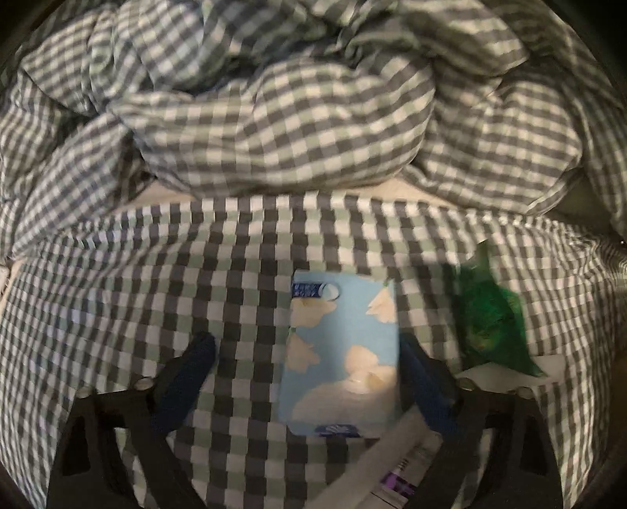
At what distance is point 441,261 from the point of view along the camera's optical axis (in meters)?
0.140

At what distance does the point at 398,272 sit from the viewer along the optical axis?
0.139 metres

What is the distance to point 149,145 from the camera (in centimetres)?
13.5

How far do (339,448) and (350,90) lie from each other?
209 mm

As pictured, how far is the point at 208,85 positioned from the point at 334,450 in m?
0.255

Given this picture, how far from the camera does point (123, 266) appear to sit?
0.144m

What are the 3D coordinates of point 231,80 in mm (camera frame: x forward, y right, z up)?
(145, -59, 151)

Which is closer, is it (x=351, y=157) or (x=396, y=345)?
(x=396, y=345)

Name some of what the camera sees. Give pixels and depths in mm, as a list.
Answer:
- light blue tissue pack (341, 352): 97 mm
- green snack packet (489, 317): 87 mm

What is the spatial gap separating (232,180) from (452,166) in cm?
18.1

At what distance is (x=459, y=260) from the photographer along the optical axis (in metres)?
0.140

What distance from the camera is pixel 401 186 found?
0.185 meters

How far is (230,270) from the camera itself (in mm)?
139

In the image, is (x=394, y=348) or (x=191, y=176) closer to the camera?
(x=394, y=348)

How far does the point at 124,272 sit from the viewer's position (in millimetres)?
141

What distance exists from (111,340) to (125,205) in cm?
14.0

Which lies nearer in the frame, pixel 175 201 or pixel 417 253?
pixel 417 253

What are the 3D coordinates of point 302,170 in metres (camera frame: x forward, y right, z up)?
(0.152, -0.002, 0.065)
